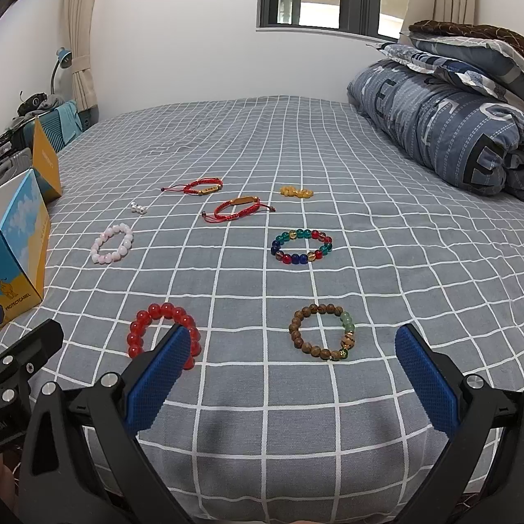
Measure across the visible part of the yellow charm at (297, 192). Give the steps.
Actual size ≈ 5.6 cm
Edge pixels: (279, 190), (313, 194)
Size in the image = √((313 - 279)² + (194 - 190)²) = 34 px
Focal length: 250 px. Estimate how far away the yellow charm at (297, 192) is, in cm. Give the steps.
Distance = focal length × actual size / size in the image = 250 × 5.6 / 34 = 41.2 cm
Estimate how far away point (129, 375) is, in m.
0.067
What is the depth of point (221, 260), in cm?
27.4
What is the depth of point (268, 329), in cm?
21.1
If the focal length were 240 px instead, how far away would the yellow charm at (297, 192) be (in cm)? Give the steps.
Distance = focal length × actual size / size in the image = 240 × 5.6 / 34 = 39.5 cm
